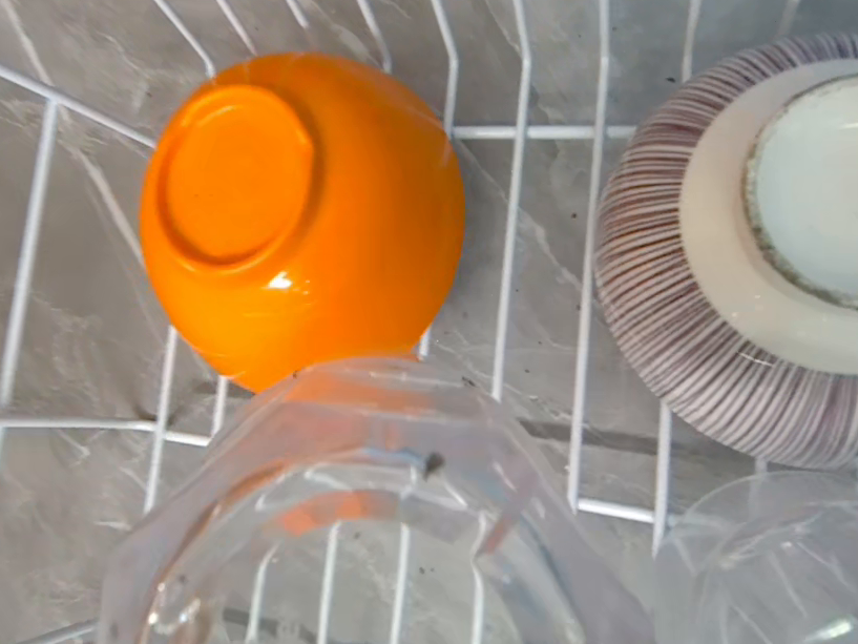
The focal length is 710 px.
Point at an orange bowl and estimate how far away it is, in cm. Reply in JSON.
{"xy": [305, 179], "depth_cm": 20.0}
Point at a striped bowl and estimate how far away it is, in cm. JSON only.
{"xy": [780, 411], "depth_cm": 17.0}
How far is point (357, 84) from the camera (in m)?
0.22
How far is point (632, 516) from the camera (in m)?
0.23
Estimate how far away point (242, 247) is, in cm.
20.5
